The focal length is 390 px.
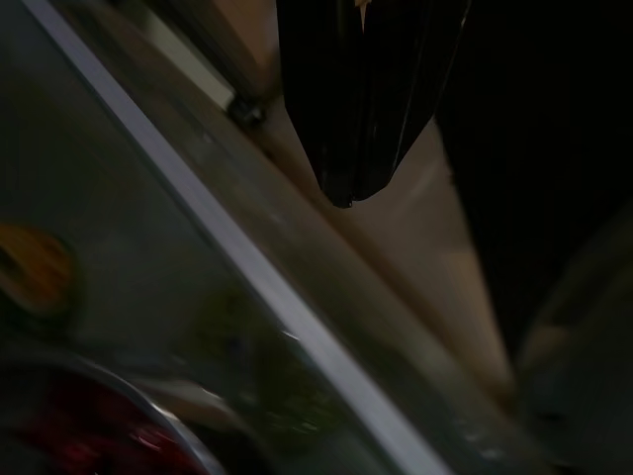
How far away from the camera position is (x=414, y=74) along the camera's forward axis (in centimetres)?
6.8

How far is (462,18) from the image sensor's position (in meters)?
0.061
